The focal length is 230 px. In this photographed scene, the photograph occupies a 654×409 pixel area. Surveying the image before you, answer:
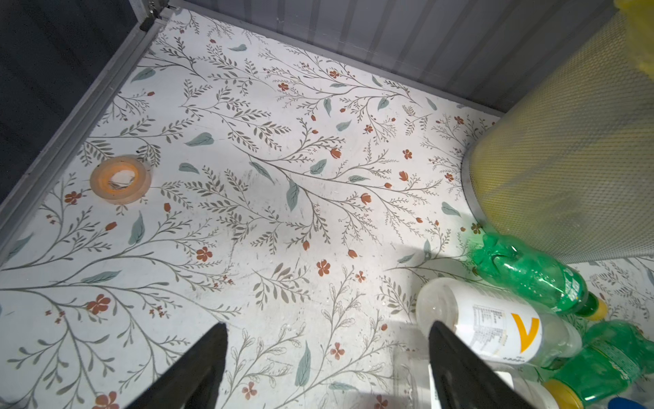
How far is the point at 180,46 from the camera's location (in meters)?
0.33

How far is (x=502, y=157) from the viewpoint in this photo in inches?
11.92

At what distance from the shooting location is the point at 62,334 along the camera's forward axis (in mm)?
193

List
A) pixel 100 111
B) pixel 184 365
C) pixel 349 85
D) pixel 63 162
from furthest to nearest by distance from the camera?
pixel 349 85, pixel 100 111, pixel 63 162, pixel 184 365

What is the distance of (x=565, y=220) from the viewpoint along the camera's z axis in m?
0.26

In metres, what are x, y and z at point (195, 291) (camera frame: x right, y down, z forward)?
(-0.130, 0.080, 0.227)

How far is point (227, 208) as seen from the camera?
0.863ft

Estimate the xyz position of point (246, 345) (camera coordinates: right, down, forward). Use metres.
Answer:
(-0.078, 0.126, 0.220)

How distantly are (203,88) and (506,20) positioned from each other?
0.47 m

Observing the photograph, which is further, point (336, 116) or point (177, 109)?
point (336, 116)

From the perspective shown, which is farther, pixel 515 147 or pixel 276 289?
pixel 515 147

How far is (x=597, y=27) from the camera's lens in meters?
0.35

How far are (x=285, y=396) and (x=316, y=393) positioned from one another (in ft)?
0.10

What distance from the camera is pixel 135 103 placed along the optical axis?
0.28 m

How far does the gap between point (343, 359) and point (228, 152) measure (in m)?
0.26

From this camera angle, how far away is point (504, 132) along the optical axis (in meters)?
0.31

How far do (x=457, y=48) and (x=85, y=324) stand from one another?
59.9cm

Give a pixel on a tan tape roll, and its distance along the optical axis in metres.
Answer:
(120, 179), 0.245 metres
